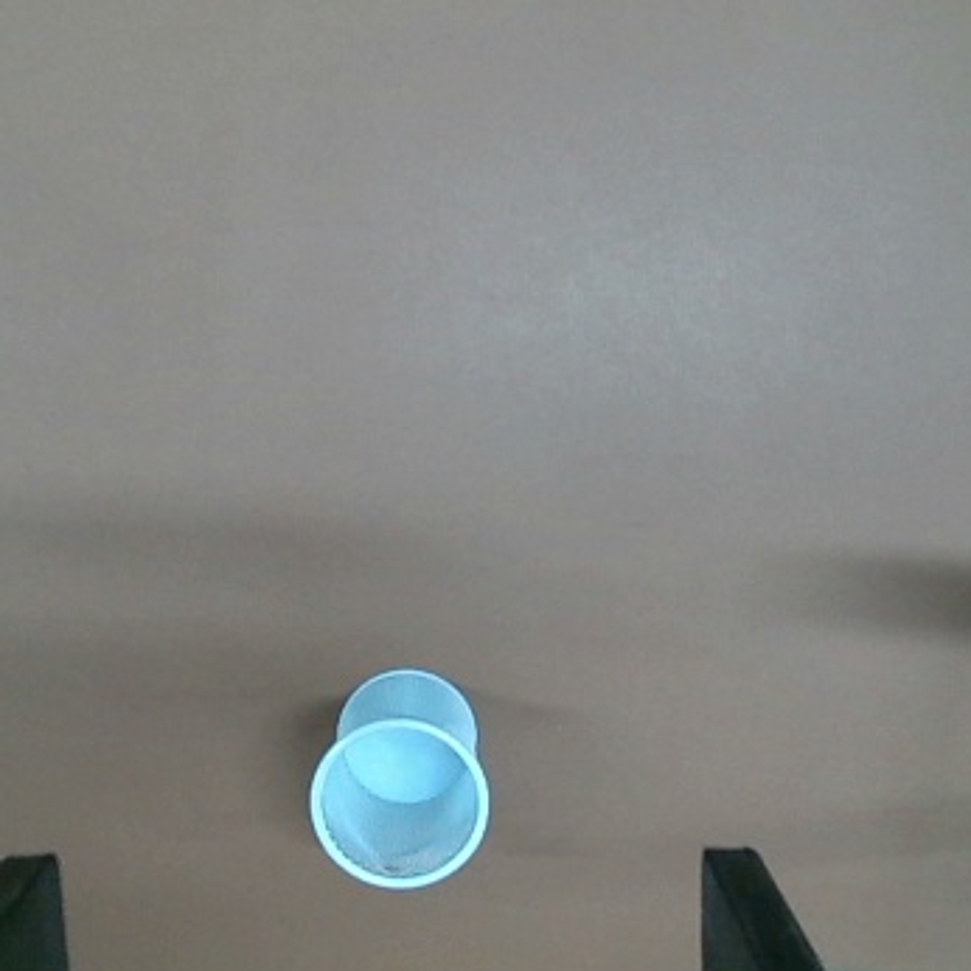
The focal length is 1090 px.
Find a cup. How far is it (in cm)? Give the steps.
Location: (402, 801)
Endpoints: (401, 672), (401, 888)
Size in pixels = 888 - 672 = 216 px
Physical size ~ 12.2 cm
Depth = focal length * physical size / size in pixels = 1090 * 12.2 / 216 = 61.6 cm
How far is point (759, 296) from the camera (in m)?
0.62
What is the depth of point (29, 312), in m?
0.62
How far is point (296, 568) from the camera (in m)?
0.63
